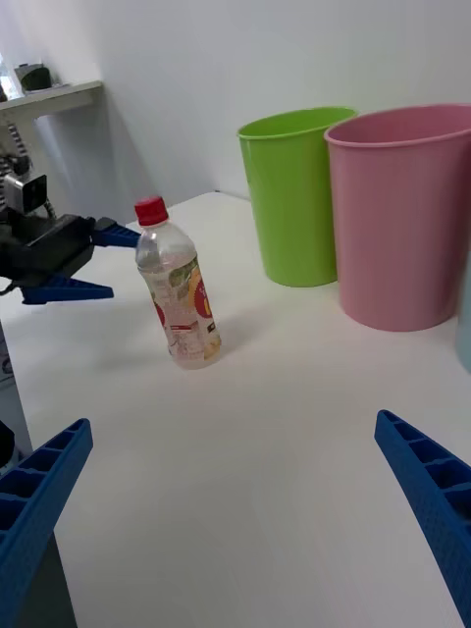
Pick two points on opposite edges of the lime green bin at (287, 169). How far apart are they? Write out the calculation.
Real span ≈ 25.9 cm
Edges: (297, 111), (297, 286)
Apparent span = 286 - 111 = 175 px
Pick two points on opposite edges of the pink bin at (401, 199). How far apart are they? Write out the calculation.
Real span ≈ 26.5 cm
Edges: (396, 110), (416, 329)
Apparent span = sqrt((416 - 396)^2 + (329 - 110)^2) = 220 px
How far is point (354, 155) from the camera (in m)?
0.37
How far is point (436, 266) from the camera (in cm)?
41.1
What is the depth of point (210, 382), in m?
0.45
